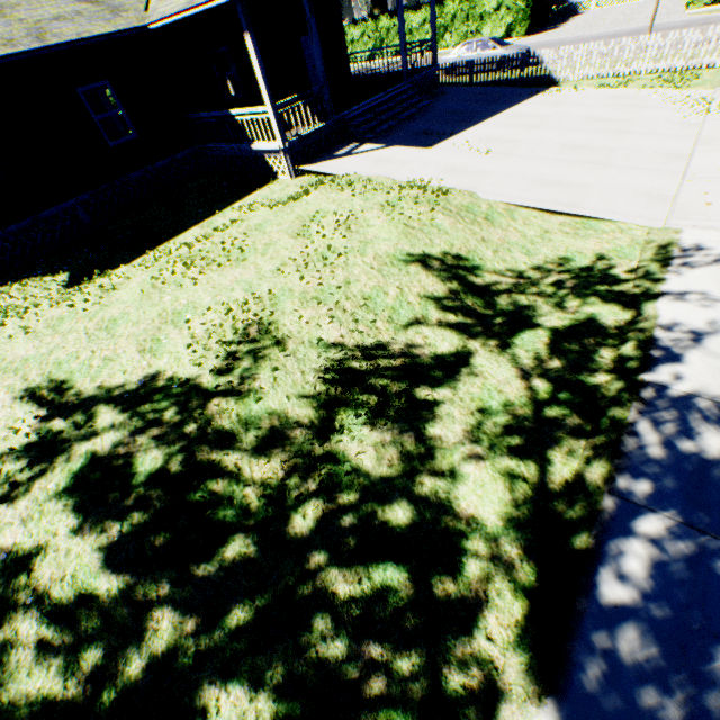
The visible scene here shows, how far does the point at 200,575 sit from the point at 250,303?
174 inches

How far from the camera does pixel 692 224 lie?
23.1 ft

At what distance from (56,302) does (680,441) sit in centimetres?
1140

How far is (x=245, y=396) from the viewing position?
5.23 metres

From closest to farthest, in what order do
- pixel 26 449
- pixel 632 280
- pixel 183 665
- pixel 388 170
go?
pixel 183 665, pixel 26 449, pixel 632 280, pixel 388 170

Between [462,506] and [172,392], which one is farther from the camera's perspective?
[172,392]

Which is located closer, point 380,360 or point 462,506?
point 462,506

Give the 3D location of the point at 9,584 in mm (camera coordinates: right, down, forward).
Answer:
(-3850, 2466, 3955)

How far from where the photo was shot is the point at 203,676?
11.1 feet

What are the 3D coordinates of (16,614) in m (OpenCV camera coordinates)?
(-3.57, 2.65, 3.74)

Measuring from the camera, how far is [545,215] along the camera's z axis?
8.31 metres

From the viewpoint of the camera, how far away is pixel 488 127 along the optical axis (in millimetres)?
12266

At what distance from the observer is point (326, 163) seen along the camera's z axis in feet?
38.8

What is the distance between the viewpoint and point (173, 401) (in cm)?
545

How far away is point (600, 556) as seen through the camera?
11.4 feet

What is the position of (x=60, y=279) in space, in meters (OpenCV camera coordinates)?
(-7.96, -2.14, 9.56)

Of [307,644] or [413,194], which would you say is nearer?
[307,644]

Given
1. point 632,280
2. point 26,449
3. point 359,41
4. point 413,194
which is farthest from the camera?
point 359,41

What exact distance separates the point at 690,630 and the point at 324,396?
441cm

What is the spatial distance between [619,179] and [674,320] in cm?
530

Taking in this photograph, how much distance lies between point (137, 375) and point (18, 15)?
40.9 ft

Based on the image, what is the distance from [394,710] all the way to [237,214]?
11.3 m

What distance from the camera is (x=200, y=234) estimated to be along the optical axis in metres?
10.2
